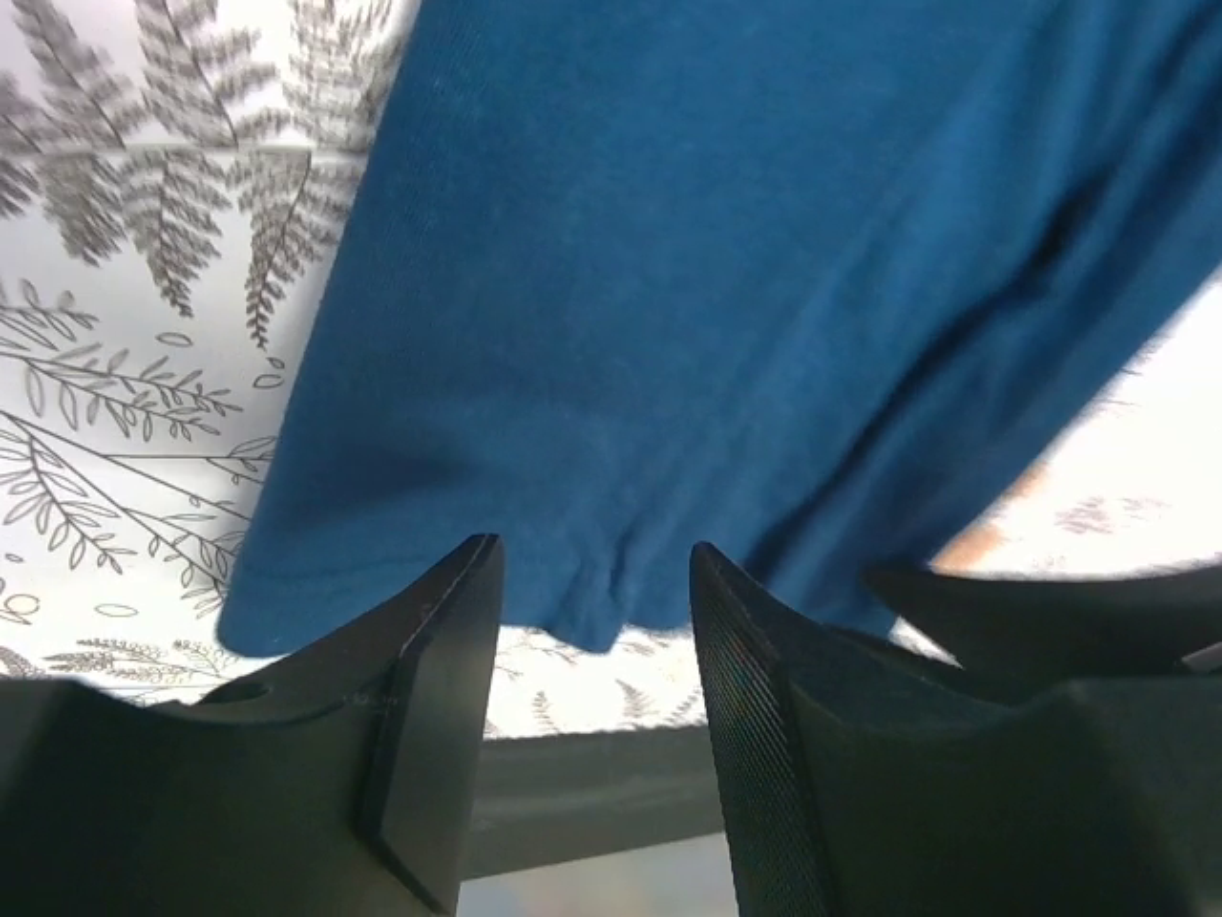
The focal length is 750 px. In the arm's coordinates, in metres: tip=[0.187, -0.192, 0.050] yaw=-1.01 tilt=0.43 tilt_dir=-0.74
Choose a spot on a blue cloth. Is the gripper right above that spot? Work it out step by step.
Blue cloth: pixel (760, 277)
Spot straight below the gripper: (533, 453)
Offset right in the image ~ 0.053 m
Offset up in the image ~ 0.034 m
Image right, in the arm's axes = (cos(yaw), sin(yaw)) = (cos(-1.01), sin(-1.01)) = (0.532, -0.847)
Image up, in the arm's axes = (-sin(yaw), cos(yaw)) = (0.847, 0.532)
Move = offset right * image right + offset up * image up = 0.053 * (0.532, -0.847) + 0.034 * (0.847, 0.532) = (0.057, -0.027) m
Target = tip + move = (0.187, -0.192) + (0.057, -0.027) = (0.244, -0.219) m
Length of the move = sqrt(0.057**2 + (-0.027)**2) = 0.063 m
Lined up (within 0.02 m)? 0.063 >= 0.02, so no
